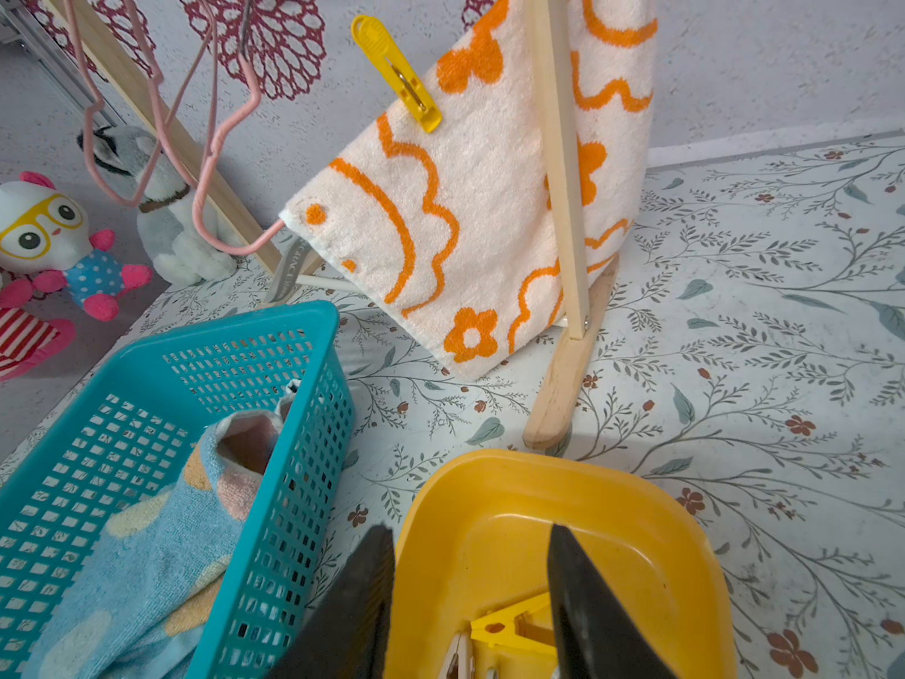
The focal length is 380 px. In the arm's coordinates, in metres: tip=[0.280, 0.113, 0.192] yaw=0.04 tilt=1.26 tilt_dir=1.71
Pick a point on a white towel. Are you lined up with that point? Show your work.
White towel: at (459, 222)
Going straight down, the gripper lands at: (568, 655)
Offset right in the picture ≈ -0.017 m
Offset up in the picture ≈ 0.196 m
Picture right, in the arm's axes = (cos(yaw), sin(yaw)) = (cos(0.04), sin(0.04)) = (0.999, 0.040)
Picture up, in the arm's axes = (-sin(yaw), cos(yaw)) = (-0.040, 0.999)
Move = offset right × picture right + offset up × picture up = -0.017 × (0.999, 0.040) + 0.196 × (-0.040, 0.999) = (-0.025, 0.195) m
Target = tip + move = (0.280, 0.113) + (-0.025, 0.195) = (0.255, 0.308) m
Distance to move = √((-0.025)² + 0.195²) = 0.197 m
Lined up (within 0.02 m)? 0.197 ≥ 0.02, so no
